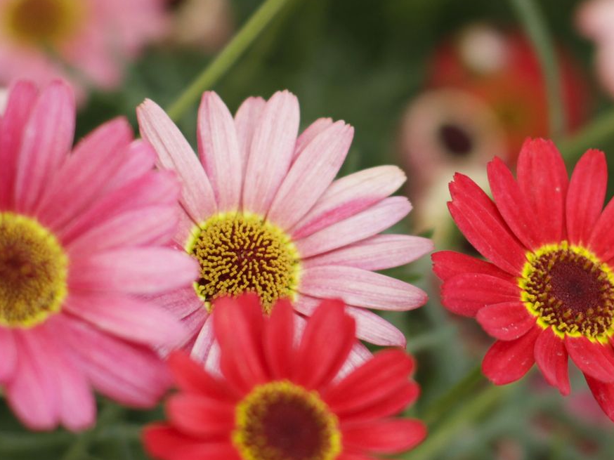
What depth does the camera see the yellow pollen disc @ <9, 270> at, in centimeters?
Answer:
Depth: 18.3 centimeters.
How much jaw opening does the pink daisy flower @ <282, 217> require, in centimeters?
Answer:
4.0 centimeters wide.
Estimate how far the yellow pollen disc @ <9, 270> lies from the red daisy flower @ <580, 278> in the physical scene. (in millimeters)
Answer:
Around 69 millimeters, point to point.
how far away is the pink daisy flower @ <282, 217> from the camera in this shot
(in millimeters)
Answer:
200 millimeters.
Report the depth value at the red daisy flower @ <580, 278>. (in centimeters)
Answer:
Its depth is about 20.1 centimeters.
